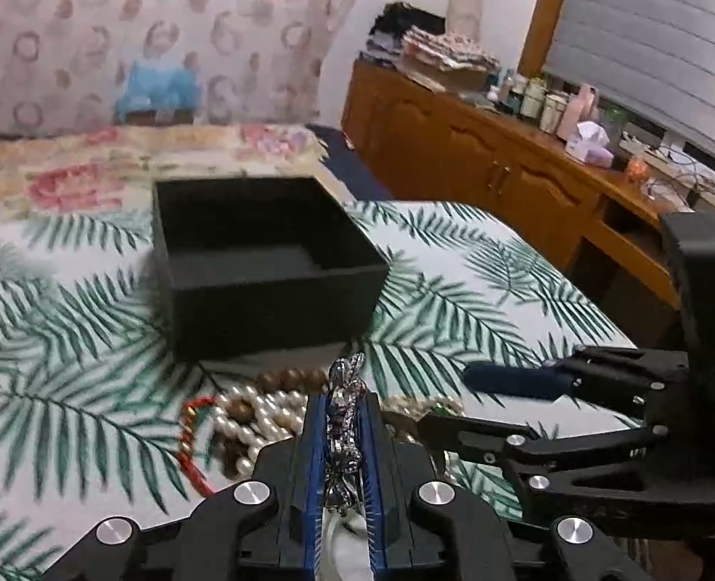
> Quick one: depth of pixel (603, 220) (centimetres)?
118.4cm
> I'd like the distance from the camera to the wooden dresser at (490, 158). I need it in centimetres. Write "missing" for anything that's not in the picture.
150.9cm
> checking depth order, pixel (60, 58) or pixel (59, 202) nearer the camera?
pixel (59, 202)
